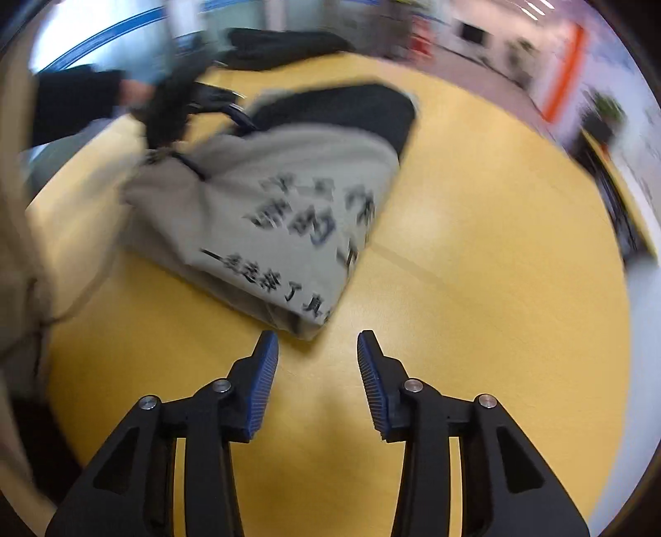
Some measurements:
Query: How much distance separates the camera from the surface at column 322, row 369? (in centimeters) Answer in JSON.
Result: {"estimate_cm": 14.8}
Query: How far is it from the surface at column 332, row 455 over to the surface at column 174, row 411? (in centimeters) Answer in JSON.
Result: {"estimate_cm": 10.0}
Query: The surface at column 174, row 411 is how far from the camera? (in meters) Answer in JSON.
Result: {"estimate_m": 0.064}
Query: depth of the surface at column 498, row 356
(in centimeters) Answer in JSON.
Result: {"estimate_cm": 14.6}
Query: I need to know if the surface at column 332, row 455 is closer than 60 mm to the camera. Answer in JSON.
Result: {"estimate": false}
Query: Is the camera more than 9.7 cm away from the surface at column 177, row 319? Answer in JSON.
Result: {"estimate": true}
